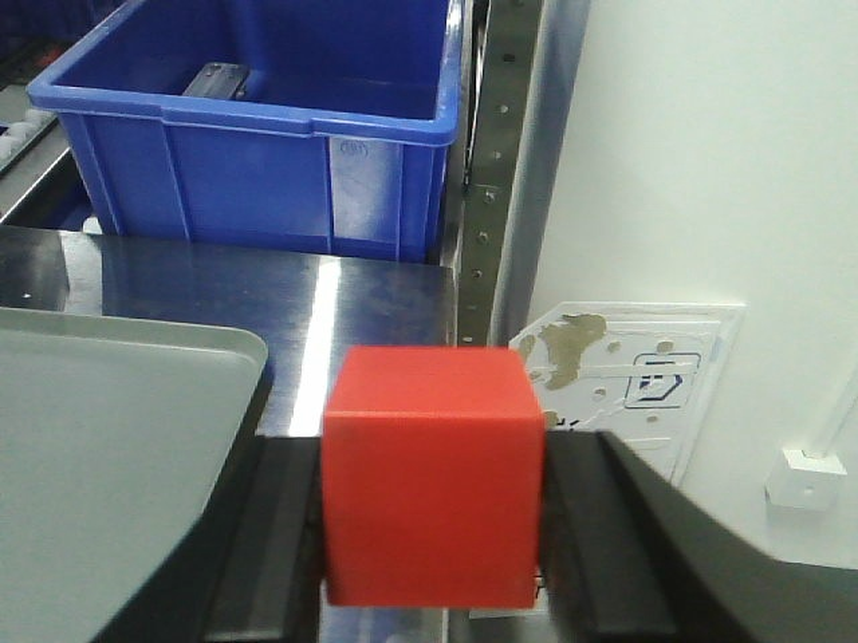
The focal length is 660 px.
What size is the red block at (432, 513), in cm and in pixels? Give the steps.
Actual size ≈ 4.2 cm
Opposite edges: (431, 606), (434, 349)
Size in pixels = √((434 - 431)² + (606 - 349)²) = 257 px
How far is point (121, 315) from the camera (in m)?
0.517
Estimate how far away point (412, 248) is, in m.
0.618
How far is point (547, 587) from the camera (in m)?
0.101
